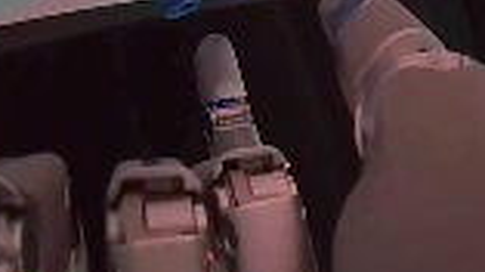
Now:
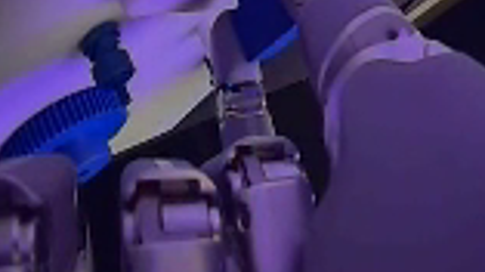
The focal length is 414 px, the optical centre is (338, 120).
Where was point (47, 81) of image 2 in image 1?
out of view
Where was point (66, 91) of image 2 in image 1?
out of view
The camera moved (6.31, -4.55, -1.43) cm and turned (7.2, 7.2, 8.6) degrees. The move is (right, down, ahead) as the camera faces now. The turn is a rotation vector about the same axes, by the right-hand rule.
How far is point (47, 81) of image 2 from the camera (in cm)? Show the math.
Same point in image 1: out of view, so can't triangulate
Estimated depth ≈ 12.2 cm
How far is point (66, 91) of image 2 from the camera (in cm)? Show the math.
Same point in image 1: out of view, so can't triangulate
Estimated depth ≈ 13.8 cm
